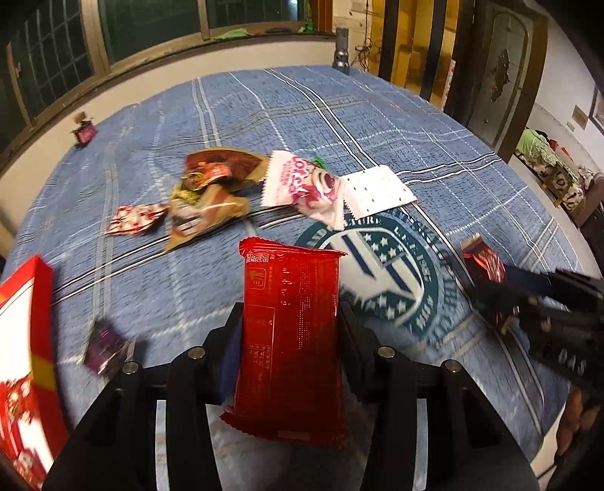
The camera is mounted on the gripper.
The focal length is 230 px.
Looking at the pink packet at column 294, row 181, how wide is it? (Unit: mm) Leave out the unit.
40
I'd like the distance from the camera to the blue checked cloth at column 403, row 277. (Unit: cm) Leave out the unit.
15.8
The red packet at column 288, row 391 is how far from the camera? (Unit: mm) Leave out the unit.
90
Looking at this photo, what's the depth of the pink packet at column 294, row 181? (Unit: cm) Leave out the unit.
17.2
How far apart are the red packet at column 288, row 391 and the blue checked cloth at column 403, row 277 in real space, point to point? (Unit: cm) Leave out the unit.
11.7
